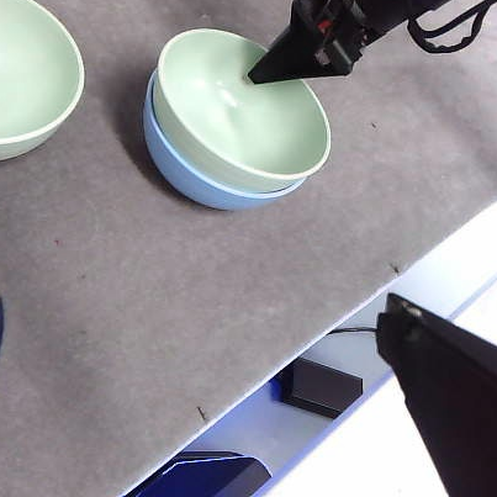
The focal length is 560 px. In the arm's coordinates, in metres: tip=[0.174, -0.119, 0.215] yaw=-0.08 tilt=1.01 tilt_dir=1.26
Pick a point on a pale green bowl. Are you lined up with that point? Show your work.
Pale green bowl: at (241, 121)
Where the gripper would land, going straight down: (53, 469)
Offset right in the picture ≈ 0.114 m
Offset up in the picture ≈ 0.270 m
Picture right, in the arm's axes = (cos(yaw), sin(yaw)) = (cos(-0.08), sin(-0.08)) = (0.997, -0.080)
Picture up, in the arm's axes = (-sin(yaw), cos(yaw)) = (0.080, 0.997)
Move = offset right · picture right + offset up · picture up = 0.114 · (0.997, -0.080) + 0.270 · (0.080, 0.997) = (0.135, 0.260) m
Goal = tip + move = (0.174, -0.119) + (0.135, 0.260) = (0.309, 0.141) m
Length of the move = √(0.135² + 0.260²) = 0.293 m
Lined up (within 0.02 m)? 0.293 ≥ 0.02, so no
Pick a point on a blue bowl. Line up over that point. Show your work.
Blue bowl: at (204, 183)
Where the gripper would land, going straight down: (53, 469)
Offset right in the picture ≈ 0.068 m
Offset up in the picture ≈ 0.170 m
Picture right, in the arm's axes = (cos(yaw), sin(yaw)) = (cos(-0.08), sin(-0.08)) = (0.997, -0.080)
Picture up, in the arm's axes = (-sin(yaw), cos(yaw)) = (0.080, 0.997)
Move = offset right · picture right + offset up · picture up = 0.068 · (0.997, -0.080) + 0.170 · (0.080, 0.997) = (0.081, 0.164) m
Goal = tip + move = (0.174, -0.119) + (0.081, 0.164) = (0.255, 0.045) m
Length of the move = √(0.081² + 0.164²) = 0.183 m
Lined up before moving (within 0.02 m)? 0.183 ≥ 0.02, so no
